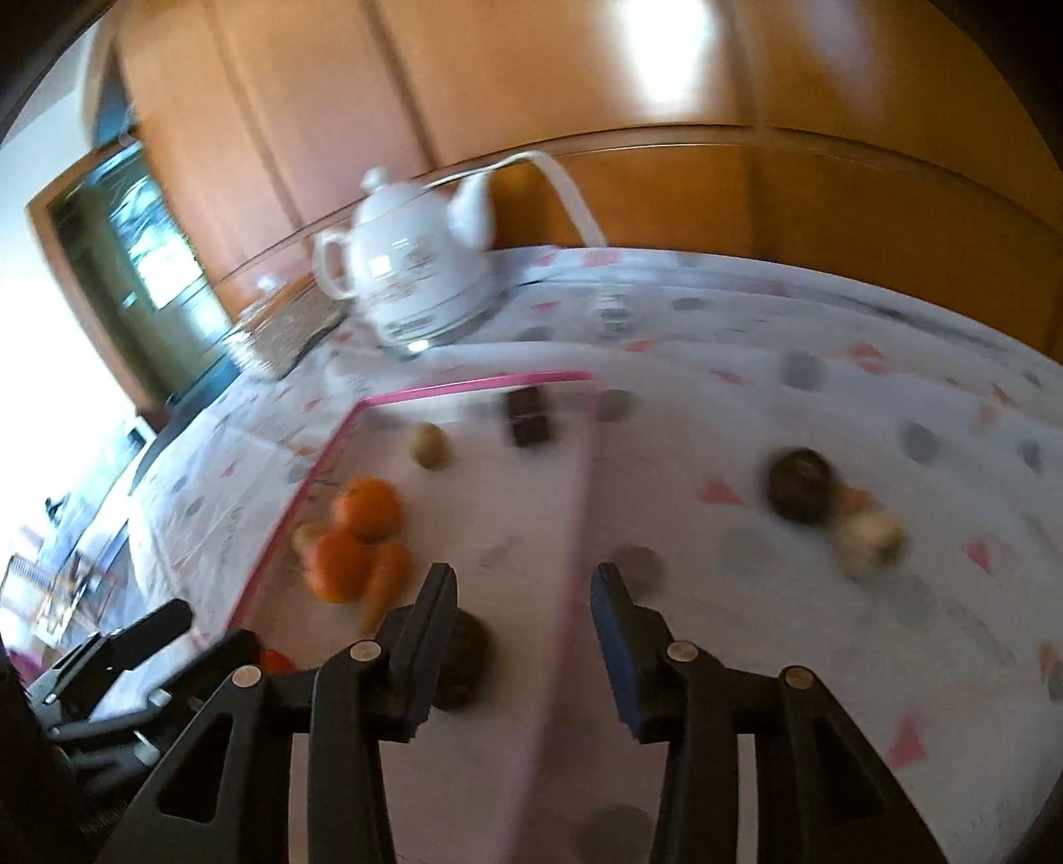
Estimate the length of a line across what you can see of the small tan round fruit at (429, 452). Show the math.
True span: about 3.0 cm
Edges: (429, 423), (429, 469)
Span in the image = 469 - 423 = 46 px
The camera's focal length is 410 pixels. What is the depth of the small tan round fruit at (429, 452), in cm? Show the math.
Distance from the camera = focal length * true span / span in the image = 410 * 3.0 / 46 = 26.7 cm
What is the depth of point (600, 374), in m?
0.271
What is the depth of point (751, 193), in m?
0.271
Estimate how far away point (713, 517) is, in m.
0.185
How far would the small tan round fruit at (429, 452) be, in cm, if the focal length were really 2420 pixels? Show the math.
Distance from the camera = focal length * true span / span in the image = 2420 * 3.0 / 46 = 157.8 cm
